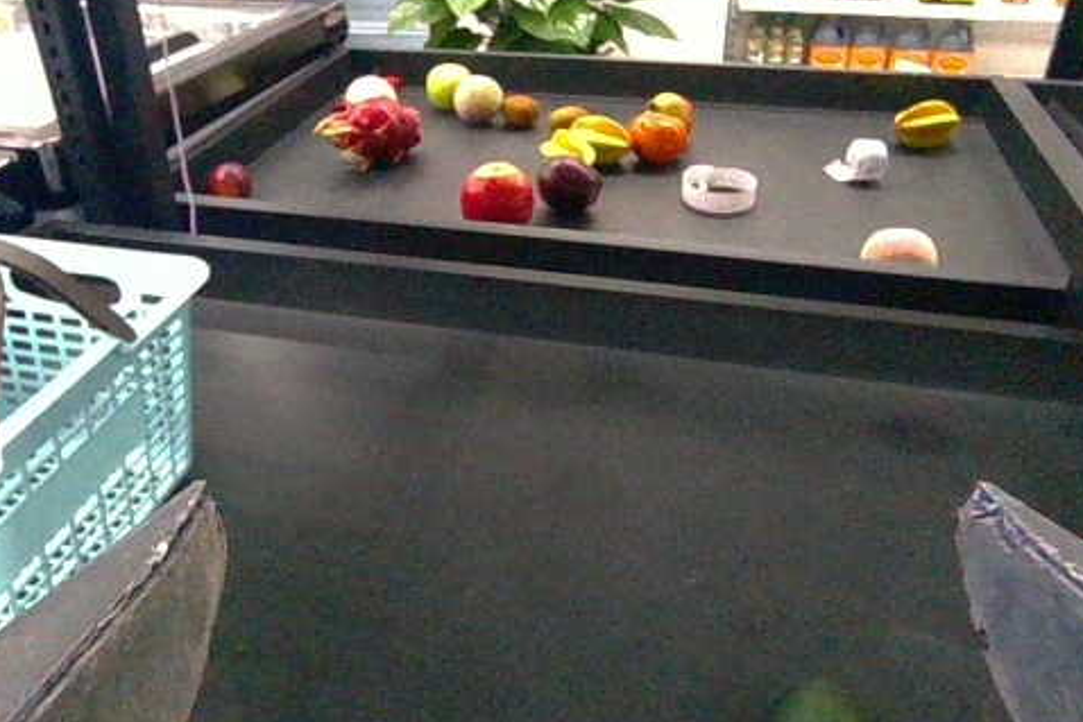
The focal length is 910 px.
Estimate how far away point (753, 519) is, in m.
0.720
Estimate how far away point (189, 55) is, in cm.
136.4
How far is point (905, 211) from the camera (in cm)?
120.1
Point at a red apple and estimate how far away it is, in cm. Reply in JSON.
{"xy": [499, 191], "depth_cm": 113.3}
